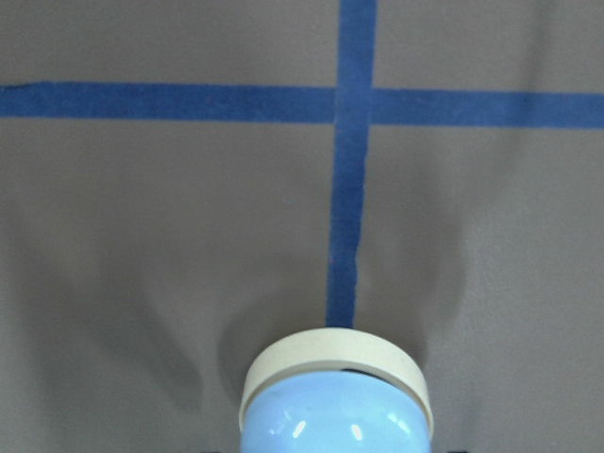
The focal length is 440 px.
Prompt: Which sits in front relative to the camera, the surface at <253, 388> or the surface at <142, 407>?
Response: surface at <253, 388>

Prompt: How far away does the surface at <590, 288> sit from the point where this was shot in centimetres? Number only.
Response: 14.8

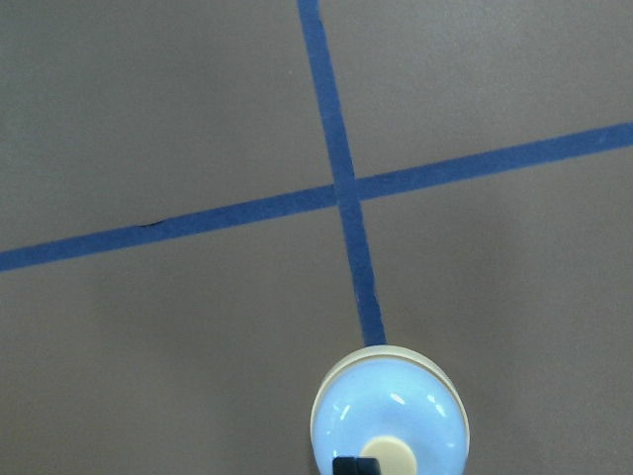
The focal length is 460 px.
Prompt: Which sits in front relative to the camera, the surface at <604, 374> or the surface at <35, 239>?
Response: surface at <604, 374>

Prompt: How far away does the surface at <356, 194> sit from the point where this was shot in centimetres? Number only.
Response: 20.8

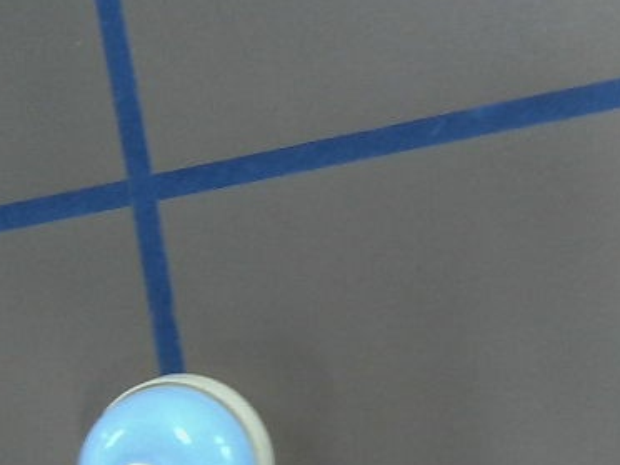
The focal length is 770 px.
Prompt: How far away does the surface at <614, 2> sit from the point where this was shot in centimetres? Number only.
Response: 26.3

